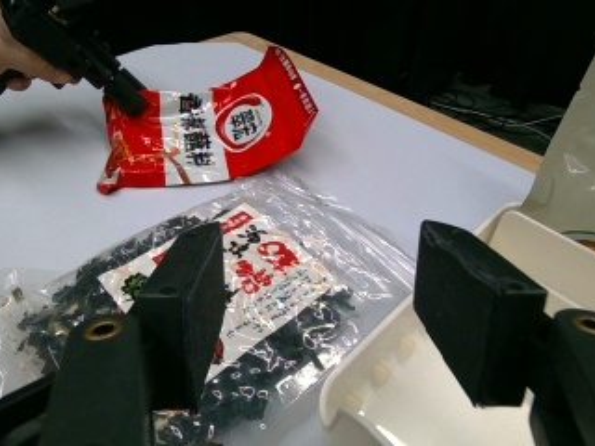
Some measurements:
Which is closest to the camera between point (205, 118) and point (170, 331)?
Point (170, 331) is nearer the lens.

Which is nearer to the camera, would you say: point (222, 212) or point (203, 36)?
Point (222, 212) sits closer.

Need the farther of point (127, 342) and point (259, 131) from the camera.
Point (259, 131) lies farther out.

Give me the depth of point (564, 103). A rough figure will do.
About 186cm.

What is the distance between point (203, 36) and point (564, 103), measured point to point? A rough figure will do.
That's roughly 161cm.

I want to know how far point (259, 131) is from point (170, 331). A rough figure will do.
approx 35cm

